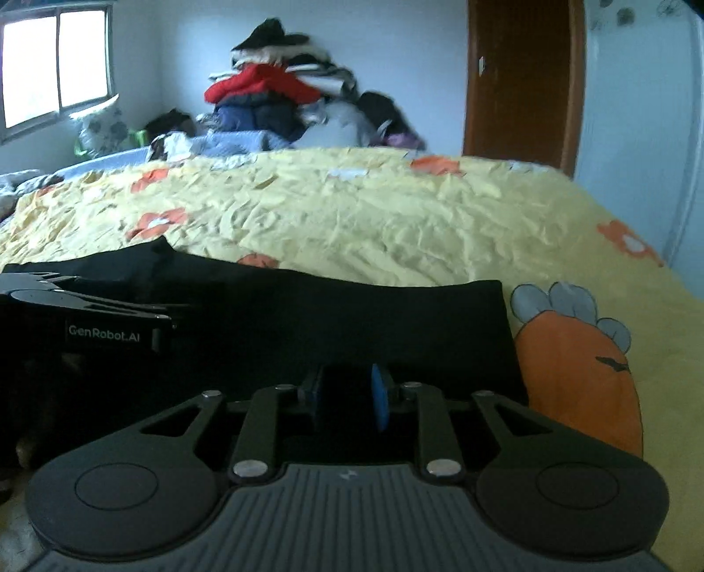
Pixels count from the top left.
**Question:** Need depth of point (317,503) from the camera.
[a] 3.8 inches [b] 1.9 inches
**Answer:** [b] 1.9 inches

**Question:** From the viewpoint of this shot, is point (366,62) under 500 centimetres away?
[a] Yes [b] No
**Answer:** [a] Yes

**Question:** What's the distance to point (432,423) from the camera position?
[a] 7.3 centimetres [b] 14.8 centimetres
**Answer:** [a] 7.3 centimetres

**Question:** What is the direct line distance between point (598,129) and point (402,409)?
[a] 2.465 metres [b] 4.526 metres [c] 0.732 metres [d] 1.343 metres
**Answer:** [d] 1.343 metres

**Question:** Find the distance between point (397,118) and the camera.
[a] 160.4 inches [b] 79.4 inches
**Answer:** [b] 79.4 inches

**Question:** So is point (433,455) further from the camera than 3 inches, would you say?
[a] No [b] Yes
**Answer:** [a] No

